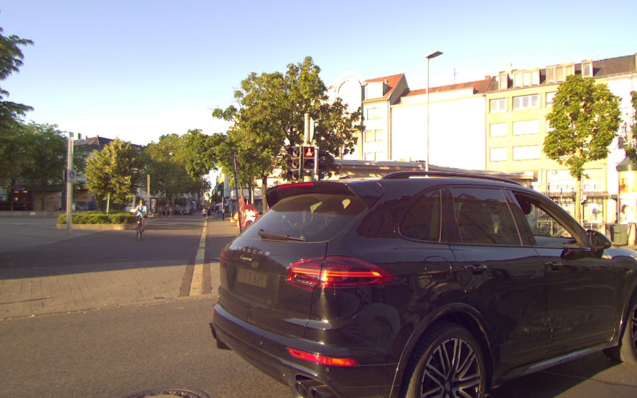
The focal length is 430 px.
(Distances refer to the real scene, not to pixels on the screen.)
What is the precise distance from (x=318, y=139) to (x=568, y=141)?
36.1 feet

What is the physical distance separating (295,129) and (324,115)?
1.93 meters

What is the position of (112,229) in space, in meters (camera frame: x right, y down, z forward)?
(-13.32, 1.92, 26.93)

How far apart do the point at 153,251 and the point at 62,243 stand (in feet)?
17.2

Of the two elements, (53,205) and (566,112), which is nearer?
(566,112)

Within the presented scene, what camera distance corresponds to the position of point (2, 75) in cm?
967

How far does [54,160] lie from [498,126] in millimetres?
58301

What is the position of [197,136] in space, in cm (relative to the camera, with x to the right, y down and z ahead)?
(-764, -379, 2665)

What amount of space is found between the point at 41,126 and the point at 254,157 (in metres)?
44.2

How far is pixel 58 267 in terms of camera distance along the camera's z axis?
10.3 m

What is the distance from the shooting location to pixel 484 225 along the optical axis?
10.2 ft

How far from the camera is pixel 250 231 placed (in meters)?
2.54

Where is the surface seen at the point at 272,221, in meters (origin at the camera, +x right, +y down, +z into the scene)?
(-0.27, 0.13, 2.49)

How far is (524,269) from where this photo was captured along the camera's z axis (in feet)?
10.4

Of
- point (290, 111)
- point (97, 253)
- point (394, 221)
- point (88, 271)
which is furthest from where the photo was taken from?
point (290, 111)

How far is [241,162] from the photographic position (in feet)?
85.2

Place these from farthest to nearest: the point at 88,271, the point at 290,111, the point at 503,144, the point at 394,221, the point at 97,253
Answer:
the point at 503,144
the point at 290,111
the point at 97,253
the point at 88,271
the point at 394,221

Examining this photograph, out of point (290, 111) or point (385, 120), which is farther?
point (385, 120)

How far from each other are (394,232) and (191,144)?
2508 centimetres

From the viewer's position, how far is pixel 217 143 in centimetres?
2998

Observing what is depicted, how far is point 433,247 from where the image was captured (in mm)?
2824

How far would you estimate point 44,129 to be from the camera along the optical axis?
55595 mm

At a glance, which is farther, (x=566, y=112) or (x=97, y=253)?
(x=566, y=112)
